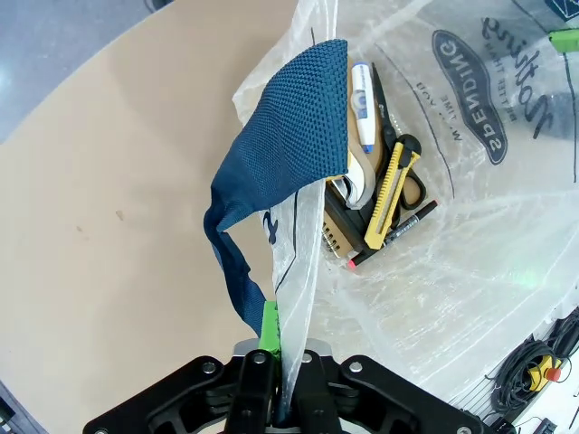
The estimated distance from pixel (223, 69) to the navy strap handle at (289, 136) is 29.7 centimeters.
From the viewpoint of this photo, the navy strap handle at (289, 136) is 10.4 centimeters away.
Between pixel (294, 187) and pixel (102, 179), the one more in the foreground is pixel (294, 187).
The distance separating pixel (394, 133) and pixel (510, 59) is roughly 17.0 centimeters.
